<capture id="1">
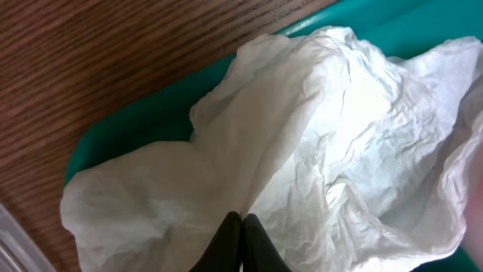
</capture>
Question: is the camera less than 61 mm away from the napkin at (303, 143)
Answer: no

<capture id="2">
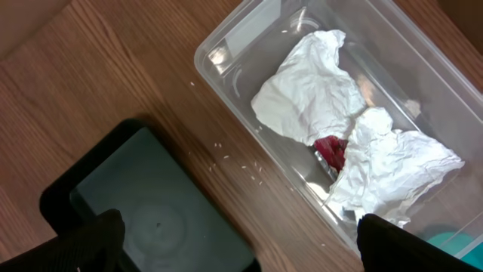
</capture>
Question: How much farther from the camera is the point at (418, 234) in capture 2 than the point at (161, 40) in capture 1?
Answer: 224 mm

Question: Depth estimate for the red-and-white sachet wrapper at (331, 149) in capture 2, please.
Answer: about 306 mm

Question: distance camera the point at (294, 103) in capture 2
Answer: about 311 mm

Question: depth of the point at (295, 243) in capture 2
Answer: about 342 mm

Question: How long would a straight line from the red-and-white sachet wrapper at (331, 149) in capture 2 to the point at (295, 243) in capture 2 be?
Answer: about 143 mm

